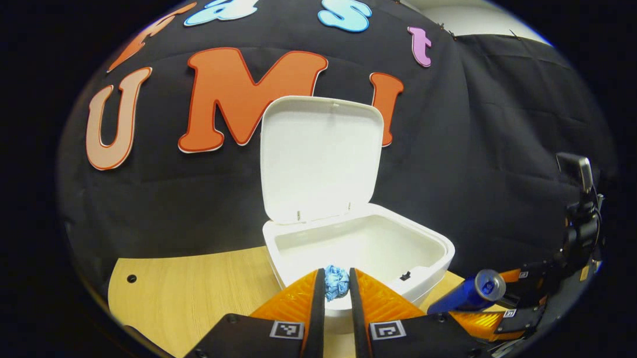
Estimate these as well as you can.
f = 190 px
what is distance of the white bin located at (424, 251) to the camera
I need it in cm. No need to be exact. about 23cm
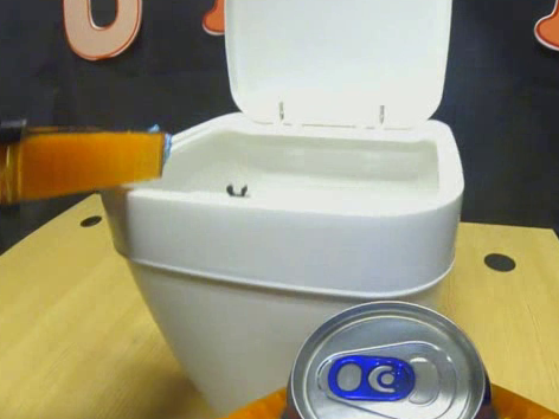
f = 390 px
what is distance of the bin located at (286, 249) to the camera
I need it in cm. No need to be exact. about 16cm
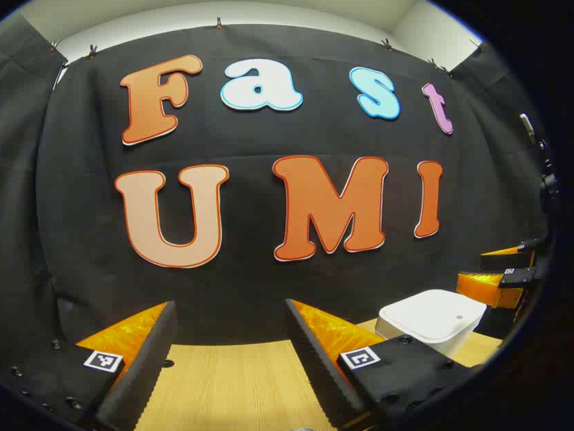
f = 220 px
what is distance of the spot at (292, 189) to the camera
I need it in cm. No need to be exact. about 53cm
